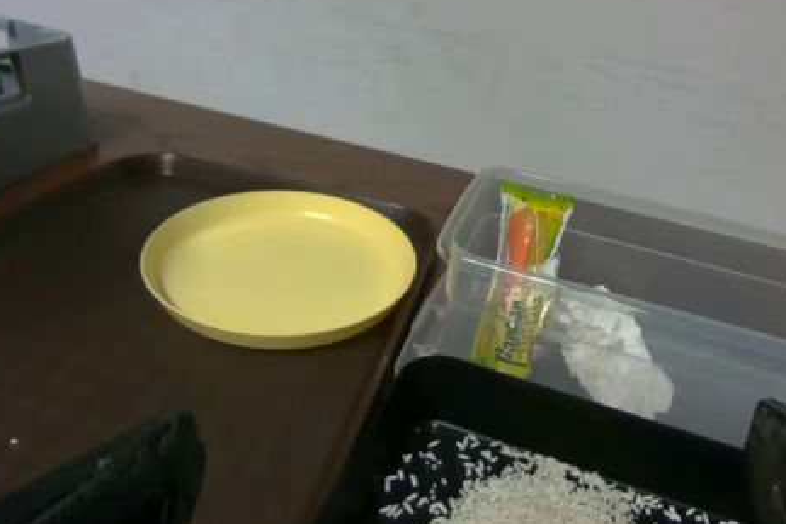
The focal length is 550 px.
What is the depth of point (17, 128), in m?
0.449
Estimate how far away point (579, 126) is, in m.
0.568
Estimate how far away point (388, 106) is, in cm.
60.4
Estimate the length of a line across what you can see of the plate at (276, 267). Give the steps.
Physical span ~ 17.9 cm
Opposite edges: (142, 269), (414, 269)
Apparent span = 414 - 142 = 272 px
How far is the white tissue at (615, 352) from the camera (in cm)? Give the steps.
Physical span ~ 4.4 cm
Opposite edges: (575, 376), (640, 339)
Apparent span = sqrt((640 - 575)**2 + (376 - 339)**2) = 75 px
Depth = focal length * physical span / apparent span = 550 * 4.4 / 75 = 32.3 cm
